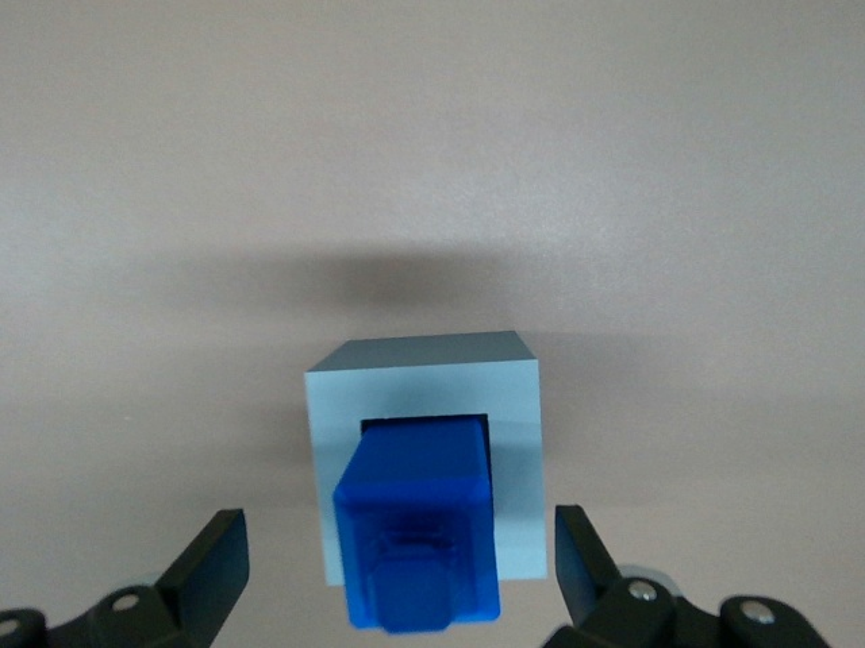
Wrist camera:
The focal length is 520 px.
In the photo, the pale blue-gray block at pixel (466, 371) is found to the right of the gripper.
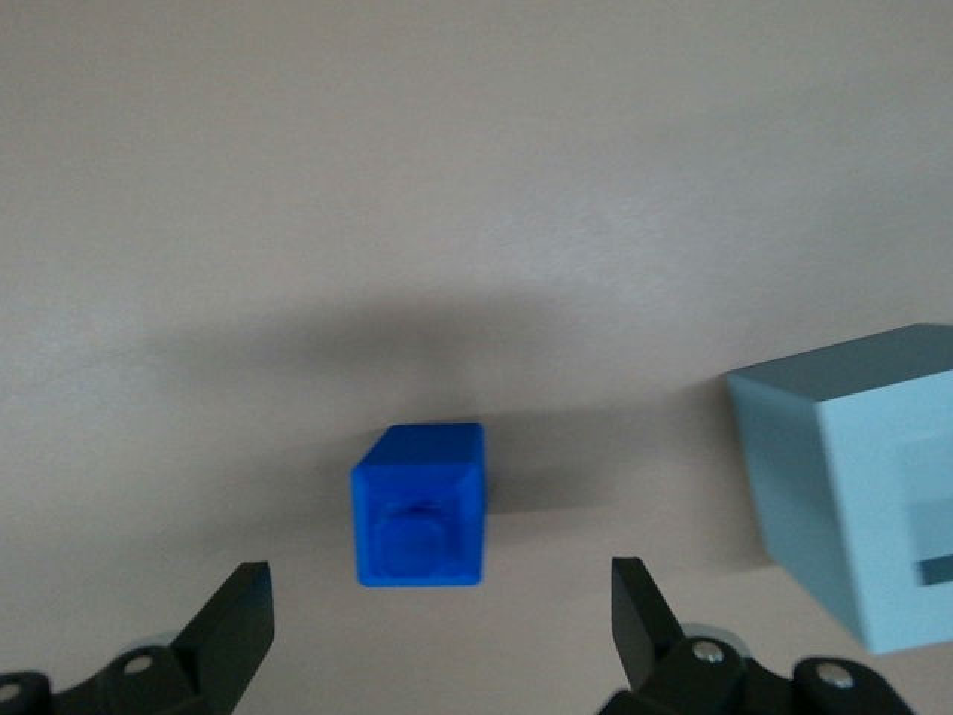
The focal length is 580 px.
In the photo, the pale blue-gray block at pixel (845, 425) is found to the right of the gripper.
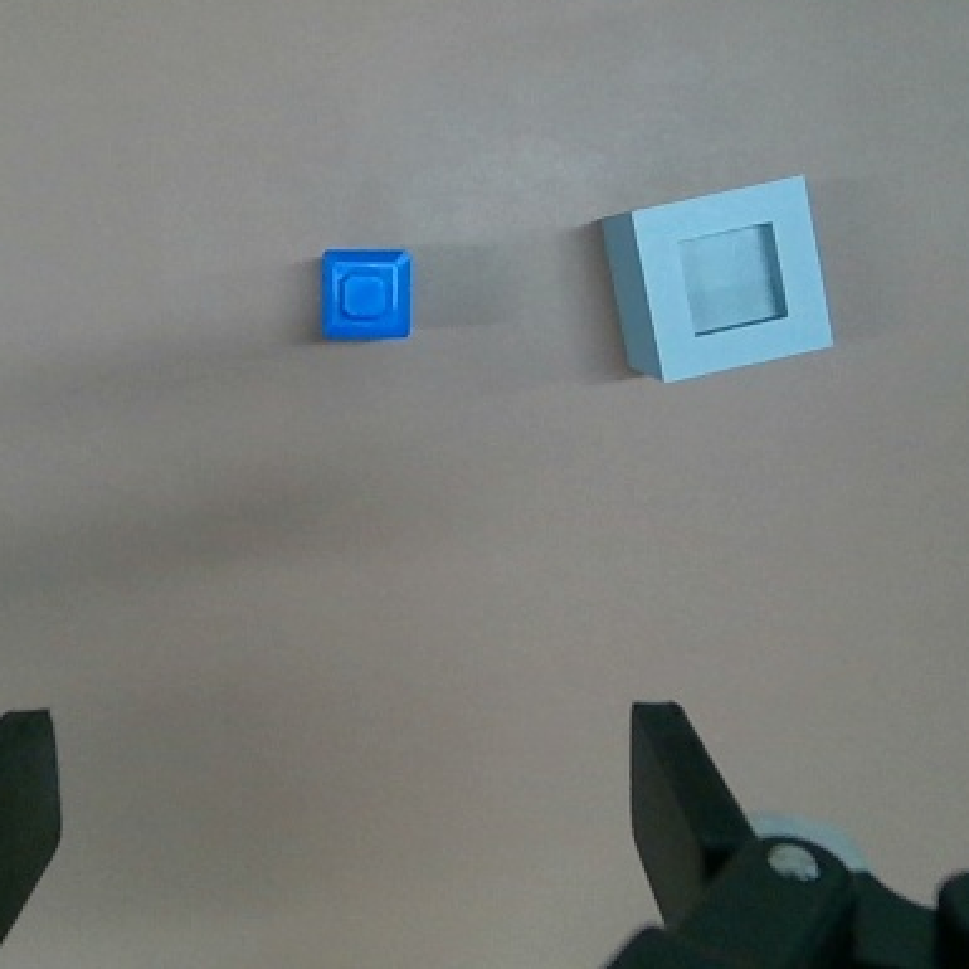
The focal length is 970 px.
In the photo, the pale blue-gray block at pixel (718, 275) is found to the right of the gripper.
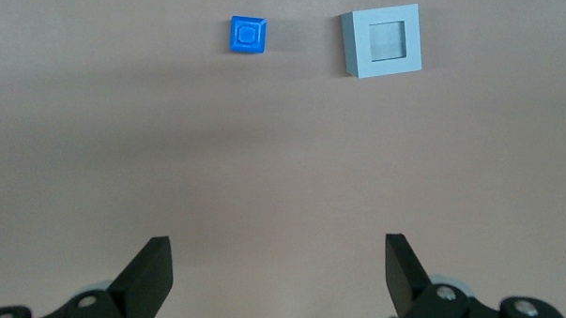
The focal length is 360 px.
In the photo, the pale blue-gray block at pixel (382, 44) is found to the right of the gripper.
